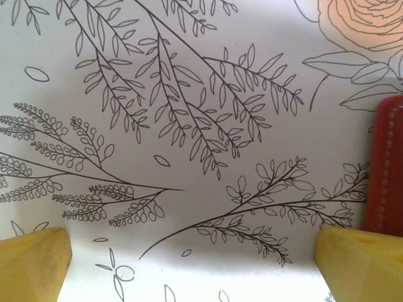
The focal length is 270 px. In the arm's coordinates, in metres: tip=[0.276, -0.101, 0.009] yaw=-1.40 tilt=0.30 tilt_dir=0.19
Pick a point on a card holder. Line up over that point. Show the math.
Card holder: pixel (395, 166)
Where the gripper would land: (204, 237)
Error right in the picture ≈ 0.057 m
Error up in the picture ≈ 0.027 m
Picture right, in the arm's axes = (cos(yaw), sin(yaw)) = (cos(-1.40), sin(-1.40)) = (0.170, -0.985)
Picture up, in the arm's axes = (-sin(yaw), cos(yaw)) = (0.985, 0.170)
Move = error right * picture right + error up * picture up = 0.057 * (0.170, -0.985) + 0.027 * (0.985, 0.170) = (0.036, -0.052) m
New position = tip + move = (0.276, -0.101) + (0.036, -0.052) = (0.312, -0.153) m
Length of the move = sqrt(0.036^2 + (-0.052)^2) = 0.063 m
Lined up already (within 0.02 m)? 0.063 >= 0.02, so no
